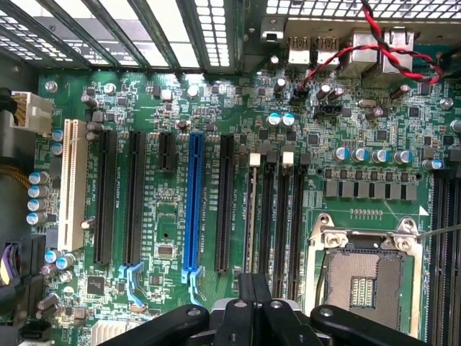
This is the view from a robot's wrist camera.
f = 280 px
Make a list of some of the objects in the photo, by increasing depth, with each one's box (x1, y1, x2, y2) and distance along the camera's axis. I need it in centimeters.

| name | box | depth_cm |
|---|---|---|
| cylindrical capacitor | [389, 84, 411, 100] | 17.8 |
| cylindrical capacitor | [328, 87, 344, 101] | 18.0 |
| cylindrical capacitor | [315, 84, 331, 100] | 18.1 |
| black PCIe slot | [258, 163, 275, 275] | 18.1 |
| white PCI slot | [58, 120, 89, 251] | 18.1 |
| cylindrical capacitor | [274, 78, 287, 94] | 18.1 |
| cylindrical capacitor | [393, 150, 413, 164] | 18.2 |
| cylindrical capacitor | [351, 148, 369, 162] | 18.3 |
| cylindrical capacitor | [333, 147, 349, 161] | 18.3 |
| black RAM slot | [158, 132, 176, 172] | 18.5 |
| cylindrical capacitor | [267, 112, 281, 127] | 18.5 |
| black RAM slot | [94, 130, 117, 265] | 18.6 |
| blue PCIe slot | [183, 133, 205, 272] | 18.7 |
| black PCIe slot | [215, 134, 234, 272] | 18.8 |
| black PCIe slot | [123, 131, 146, 266] | 18.8 |
| cylindrical capacitor | [28, 185, 49, 198] | 18.8 |
| cylindrical capacitor | [27, 198, 49, 212] | 18.9 |
| cylindrical capacitor | [29, 172, 50, 185] | 18.9 |
| cylindrical capacitor | [55, 253, 75, 270] | 19.1 |
| cylindrical capacitor | [37, 293, 59, 311] | 19.3 |

